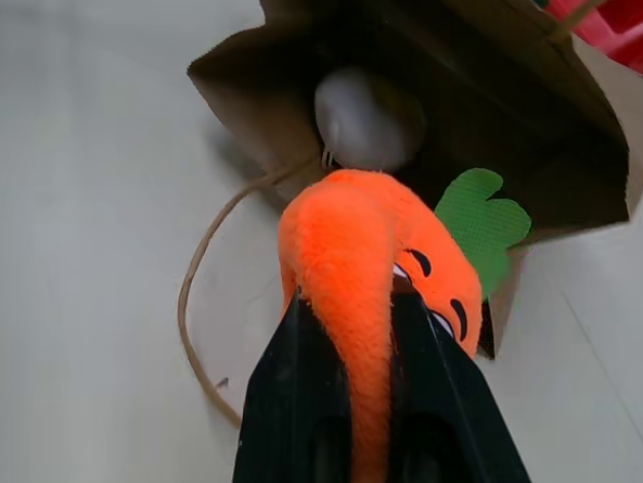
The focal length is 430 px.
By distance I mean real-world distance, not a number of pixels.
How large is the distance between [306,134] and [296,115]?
0.012 m

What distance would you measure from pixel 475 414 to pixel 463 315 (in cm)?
4.9

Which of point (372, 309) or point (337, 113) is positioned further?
point (337, 113)

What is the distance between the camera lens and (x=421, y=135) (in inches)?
10.13

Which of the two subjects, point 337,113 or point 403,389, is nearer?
point 403,389

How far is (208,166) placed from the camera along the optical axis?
0.253 m

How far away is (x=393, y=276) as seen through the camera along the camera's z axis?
7.7 centimetres

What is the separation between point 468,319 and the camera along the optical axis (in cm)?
10.9

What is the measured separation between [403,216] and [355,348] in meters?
0.050

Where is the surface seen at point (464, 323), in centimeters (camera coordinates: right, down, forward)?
(3.5, 2.0, 10.5)

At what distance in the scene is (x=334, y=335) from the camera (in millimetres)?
66

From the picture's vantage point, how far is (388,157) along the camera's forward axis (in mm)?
243

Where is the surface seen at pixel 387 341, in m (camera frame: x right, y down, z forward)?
(0.010, 0.015, 0.066)

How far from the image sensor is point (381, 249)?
77 mm

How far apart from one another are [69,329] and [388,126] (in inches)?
7.56

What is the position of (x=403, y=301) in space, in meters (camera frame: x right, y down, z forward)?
(0.014, 0.010, 0.072)

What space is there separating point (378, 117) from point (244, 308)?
128 mm

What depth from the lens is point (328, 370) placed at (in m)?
0.061

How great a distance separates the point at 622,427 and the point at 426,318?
26.9cm

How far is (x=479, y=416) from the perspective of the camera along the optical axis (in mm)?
59
